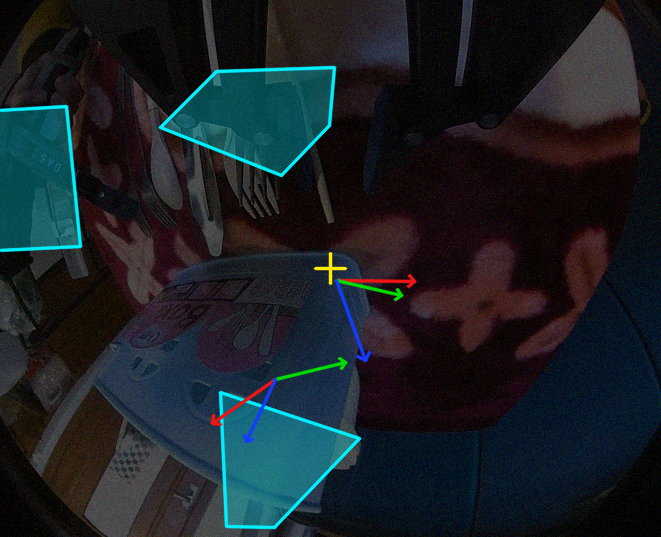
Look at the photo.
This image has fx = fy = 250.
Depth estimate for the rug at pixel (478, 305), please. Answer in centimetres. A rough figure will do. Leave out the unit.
15

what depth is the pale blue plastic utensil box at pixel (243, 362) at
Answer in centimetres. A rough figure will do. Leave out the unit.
10

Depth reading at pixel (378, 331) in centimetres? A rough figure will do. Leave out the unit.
19

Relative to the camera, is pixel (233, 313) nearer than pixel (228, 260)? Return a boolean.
true

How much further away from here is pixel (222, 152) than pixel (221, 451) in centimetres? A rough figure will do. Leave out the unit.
7

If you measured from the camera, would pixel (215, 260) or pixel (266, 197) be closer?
pixel (266, 197)

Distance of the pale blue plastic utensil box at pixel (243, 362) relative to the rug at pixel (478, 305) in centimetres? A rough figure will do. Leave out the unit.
15

